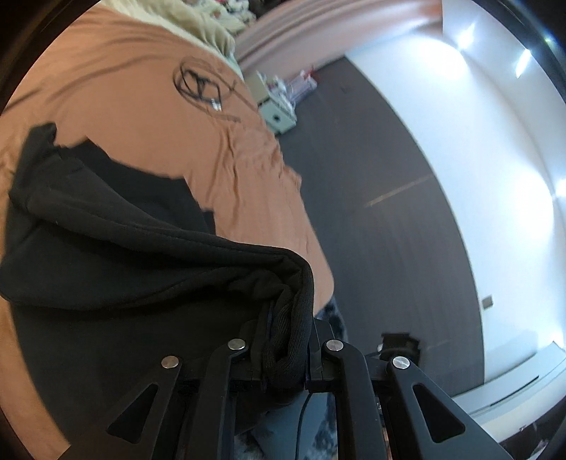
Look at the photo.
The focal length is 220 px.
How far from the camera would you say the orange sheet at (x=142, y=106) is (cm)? Roughly 28.4 centimetres.
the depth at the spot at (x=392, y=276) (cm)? The camera is 126.1 centimetres from the spot at (x=392, y=276).
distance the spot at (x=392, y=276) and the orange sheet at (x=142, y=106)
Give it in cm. I'd say 144.9 centimetres.
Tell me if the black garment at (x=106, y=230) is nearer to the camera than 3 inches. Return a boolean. False
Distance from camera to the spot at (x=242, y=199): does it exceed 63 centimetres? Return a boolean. False
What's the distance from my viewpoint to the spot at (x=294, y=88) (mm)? 1364 millimetres, roughly.
